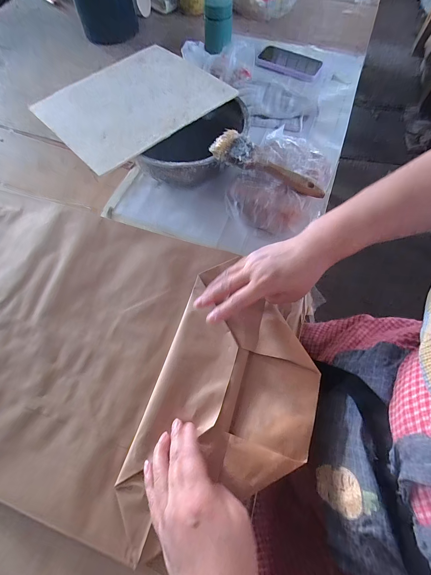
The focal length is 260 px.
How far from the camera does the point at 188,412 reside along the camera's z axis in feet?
0.958

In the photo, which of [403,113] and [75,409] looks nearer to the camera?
[75,409]

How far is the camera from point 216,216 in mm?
429

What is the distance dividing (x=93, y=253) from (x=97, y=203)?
0.413ft

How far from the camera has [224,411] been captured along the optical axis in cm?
29.1

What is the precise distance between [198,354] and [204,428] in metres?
0.081

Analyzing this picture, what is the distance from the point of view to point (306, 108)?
0.531m

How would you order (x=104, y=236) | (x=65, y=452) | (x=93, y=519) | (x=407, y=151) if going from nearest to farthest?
(x=93, y=519) → (x=65, y=452) → (x=104, y=236) → (x=407, y=151)

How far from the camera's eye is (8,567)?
9.85 inches

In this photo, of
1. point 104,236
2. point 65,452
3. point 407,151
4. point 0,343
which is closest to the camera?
point 65,452

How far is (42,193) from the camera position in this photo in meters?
0.465

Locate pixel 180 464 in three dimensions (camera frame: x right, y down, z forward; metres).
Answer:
(-0.033, 0.163, 0.238)

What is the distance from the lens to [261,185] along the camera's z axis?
0.389m

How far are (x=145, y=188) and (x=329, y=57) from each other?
587 mm

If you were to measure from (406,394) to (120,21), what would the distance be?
1.008m

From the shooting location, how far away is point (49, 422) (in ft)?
0.963

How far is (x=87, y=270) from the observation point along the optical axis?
0.373 metres

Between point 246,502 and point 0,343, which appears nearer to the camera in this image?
point 246,502

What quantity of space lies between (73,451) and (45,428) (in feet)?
0.143

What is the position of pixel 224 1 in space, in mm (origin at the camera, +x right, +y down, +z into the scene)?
(20, -634, 573)

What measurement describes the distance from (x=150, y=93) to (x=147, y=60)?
0.384ft

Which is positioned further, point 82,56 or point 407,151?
point 407,151

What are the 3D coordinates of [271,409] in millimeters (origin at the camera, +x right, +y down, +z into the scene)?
(63, 136, 290)
